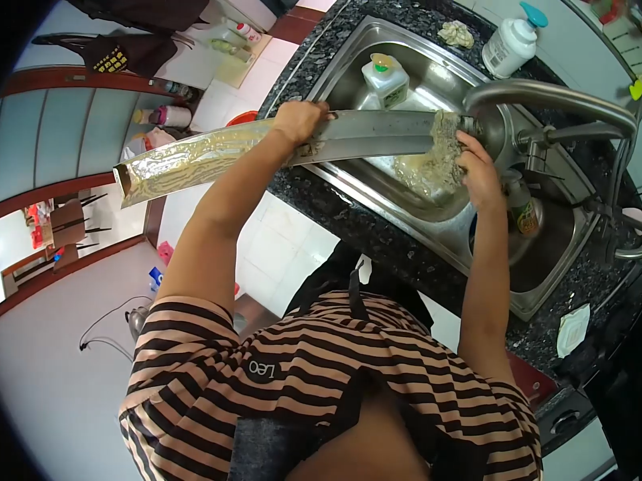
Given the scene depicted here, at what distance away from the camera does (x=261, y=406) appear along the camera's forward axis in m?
0.168

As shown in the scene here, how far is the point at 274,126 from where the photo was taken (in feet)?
1.366

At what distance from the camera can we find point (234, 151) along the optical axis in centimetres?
48.3

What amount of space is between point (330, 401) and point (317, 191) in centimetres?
42.7

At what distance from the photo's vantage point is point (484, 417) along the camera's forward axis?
0.145 meters

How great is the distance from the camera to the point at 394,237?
512mm

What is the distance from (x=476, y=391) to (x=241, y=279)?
5.549 ft

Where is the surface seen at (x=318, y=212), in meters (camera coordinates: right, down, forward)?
(-0.006, -0.062, 0.540)

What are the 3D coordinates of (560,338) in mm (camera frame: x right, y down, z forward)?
(665, 279, 400)

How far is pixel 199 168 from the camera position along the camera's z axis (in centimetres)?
46.8

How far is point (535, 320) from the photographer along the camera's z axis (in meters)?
0.441

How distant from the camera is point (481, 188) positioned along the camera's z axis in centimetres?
32.8

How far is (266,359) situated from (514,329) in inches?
24.82

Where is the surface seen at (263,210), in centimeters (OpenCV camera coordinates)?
(-35.7, -18.5, 149.3)

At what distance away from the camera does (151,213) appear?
1.866 meters
